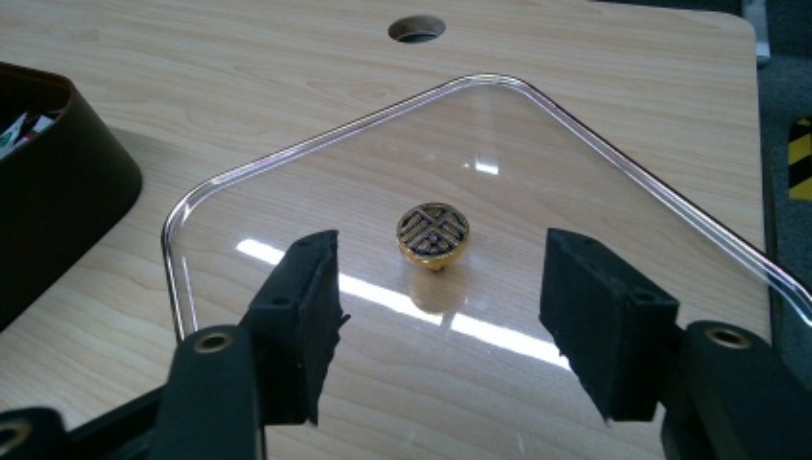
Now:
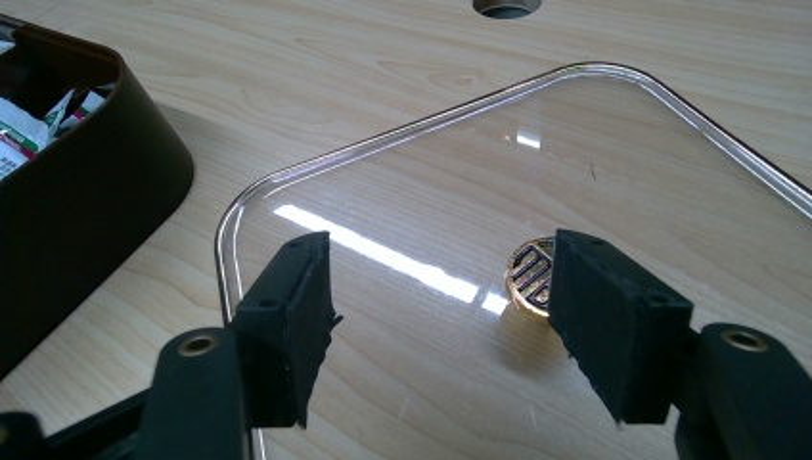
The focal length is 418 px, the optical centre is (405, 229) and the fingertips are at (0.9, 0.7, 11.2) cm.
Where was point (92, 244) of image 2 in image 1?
[48, 243]
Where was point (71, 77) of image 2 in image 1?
[23, 105]
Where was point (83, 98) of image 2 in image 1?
[35, 122]
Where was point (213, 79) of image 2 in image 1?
[158, 103]
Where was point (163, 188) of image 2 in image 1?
[114, 195]
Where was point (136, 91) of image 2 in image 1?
[86, 110]
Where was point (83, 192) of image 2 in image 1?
[38, 197]
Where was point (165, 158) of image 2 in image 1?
[114, 168]
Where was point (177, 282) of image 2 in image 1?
[128, 272]
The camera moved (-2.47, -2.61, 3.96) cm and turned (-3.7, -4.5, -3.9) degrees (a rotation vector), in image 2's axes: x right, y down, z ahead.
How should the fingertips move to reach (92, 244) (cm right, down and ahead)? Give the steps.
In image 1: (48, 243)
Lens distortion: small
Without the rotation = (48, 243) rotated by (3.7, 4.5, 3.9) degrees = (102, 194)
Shift in y = 194 − 244 = -50 px
Pixels from centre = 194 − 229 = -35 px
Depth = (focal length × move down − pixels from centre × move ahead) ÷ shift = (418 × (-2.61) − (-35) × 3.96) ÷ (-50) = (-1090.98 − (-138.6)) ÷ (-50) = -952.38 ÷ (-50) = 19.0 cm
Right of the camera ≈ -14.4 cm
Down from the camera ≈ 0.7 cm
From the fingertips = (right, down, depth) − fingertips = (-14.4, 0.7, 19.0) − (0.9, 0.7, 11.2) = (-15.3, 0.0, 7.8) cm
If I closed now, would that point be between the fingertips? no
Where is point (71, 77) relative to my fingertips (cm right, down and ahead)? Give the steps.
In image 1: (23, 105)
Lens distortion: small
Without the rotation = (23, 105) rotated by (3.7, 4.5, 3.9) degrees = (81, 60)
Shift in y = 60 − 77 = -17 px
Pixels from centre = 60 − 229 = -169 px
Depth = (focal length × move down − pixels from centre × move ahead) ÷ shift = (418 × (-2.61) − (-169) × 3.96) ÷ (-17) = (-1090.98 − (-669.24)) ÷ (-17) = -421.74 ÷ (-17) = 24.8 cm
Right of the camera ≈ -20.0 cm
Down from the camera ≈ -9.1 cm
From the fingertips = (right, down, depth) − fingertips = (-20.0, -9.1, 24.8) − (0.9, 0.7, 11.2) = (-20.9, -9.8, 13.6) cm
If I closed now, would that point be between the fingertips? no
